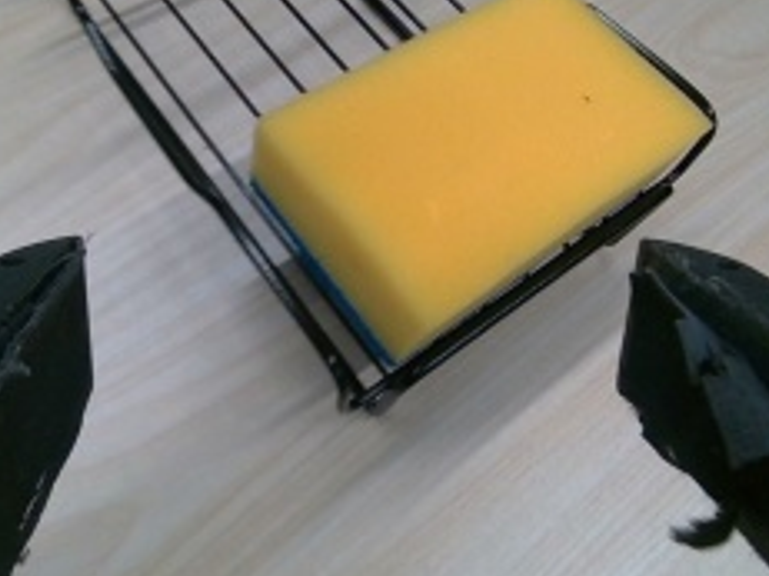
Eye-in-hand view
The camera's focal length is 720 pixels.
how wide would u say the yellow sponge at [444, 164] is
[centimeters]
~7.0 cm.
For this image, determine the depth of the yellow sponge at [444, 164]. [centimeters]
~18.8 cm.
